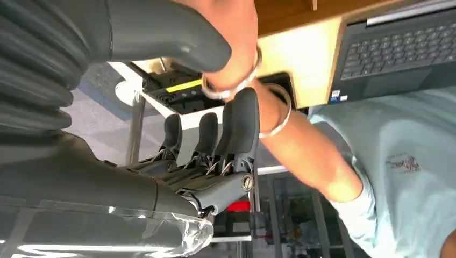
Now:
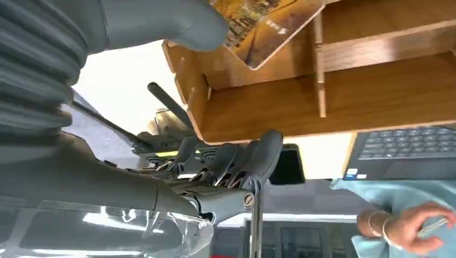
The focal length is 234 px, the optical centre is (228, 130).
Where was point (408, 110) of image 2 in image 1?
out of view
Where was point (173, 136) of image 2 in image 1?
[180, 71]
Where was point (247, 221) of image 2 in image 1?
hidden
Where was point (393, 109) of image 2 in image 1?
out of view
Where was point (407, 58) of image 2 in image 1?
out of view
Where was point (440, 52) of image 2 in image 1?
out of view
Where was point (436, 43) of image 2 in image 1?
out of view
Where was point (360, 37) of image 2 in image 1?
out of view
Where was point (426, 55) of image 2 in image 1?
out of view
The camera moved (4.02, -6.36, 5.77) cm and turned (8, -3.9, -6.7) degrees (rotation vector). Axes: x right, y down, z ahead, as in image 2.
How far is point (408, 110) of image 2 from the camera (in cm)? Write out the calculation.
Same point in image 1: out of view, so can't triangulate
Depth by eye: about 15.3 cm
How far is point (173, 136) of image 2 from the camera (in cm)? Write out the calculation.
Same point in image 1: (180, 71)
Lens distortion: small
With the camera's turn undone = (180, 71) rotated by (-8, 3.9, 6.7) degrees = (202, 101)
Parallax in y = 101 - 136 = -35 px
Pixels from centre = 101 - 130 = -29 px
Depth = (focal length * move down - pixels from centre * move ahead) / parallax = (234 * (-6.36) - (-29) * 5.77) / (-35) = (-1488.24 - (-167.33)) / (-35) = -1320.91 / (-35) = 37.7 cm
